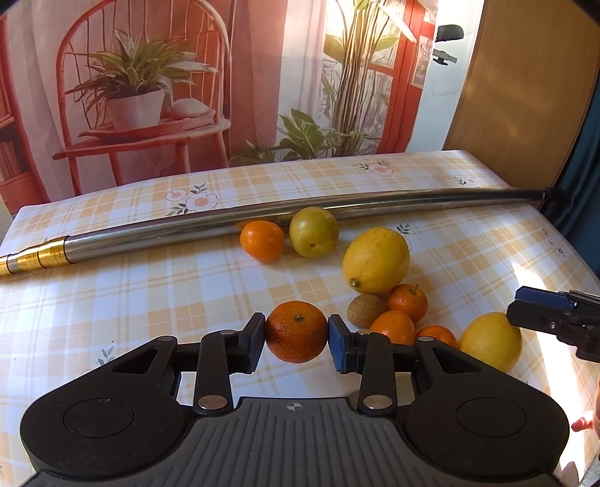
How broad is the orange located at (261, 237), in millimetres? Somewhere near 39 mm.
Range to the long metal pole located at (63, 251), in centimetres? 21.1 cm.
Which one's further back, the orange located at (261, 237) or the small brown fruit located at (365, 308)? My answer is the orange.
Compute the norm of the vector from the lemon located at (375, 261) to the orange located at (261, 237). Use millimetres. Close to 100 mm.
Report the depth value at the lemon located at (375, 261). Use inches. It's 8.3 in away.
